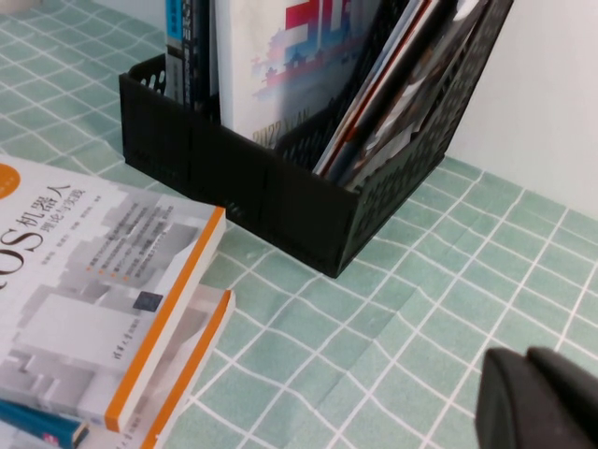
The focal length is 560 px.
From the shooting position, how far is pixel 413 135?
0.49m

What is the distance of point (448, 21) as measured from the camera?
0.36m

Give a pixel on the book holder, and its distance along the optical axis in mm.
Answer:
[263,187], 459 mm

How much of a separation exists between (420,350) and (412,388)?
3.6 cm

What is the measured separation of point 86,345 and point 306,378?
149 millimetres

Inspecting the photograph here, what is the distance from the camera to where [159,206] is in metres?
0.43

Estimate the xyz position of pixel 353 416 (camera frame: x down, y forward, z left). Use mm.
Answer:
(124, 379, -41)

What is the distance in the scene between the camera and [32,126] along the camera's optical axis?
0.56 m

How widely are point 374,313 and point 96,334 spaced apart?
0.21m

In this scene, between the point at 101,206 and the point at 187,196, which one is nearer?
the point at 101,206

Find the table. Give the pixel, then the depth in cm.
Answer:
(448,282), 48.9 cm

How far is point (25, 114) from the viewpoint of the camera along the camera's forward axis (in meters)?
0.57

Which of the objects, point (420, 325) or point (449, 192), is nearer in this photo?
point (420, 325)

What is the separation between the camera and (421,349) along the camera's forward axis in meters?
0.43

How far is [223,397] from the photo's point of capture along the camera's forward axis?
0.38 m

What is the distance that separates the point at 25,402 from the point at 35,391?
0.033ft

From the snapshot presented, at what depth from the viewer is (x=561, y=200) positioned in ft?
1.96

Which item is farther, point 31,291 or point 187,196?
point 187,196

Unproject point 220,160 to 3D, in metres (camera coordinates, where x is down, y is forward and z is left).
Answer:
(-0.059, 0.470, 0.060)
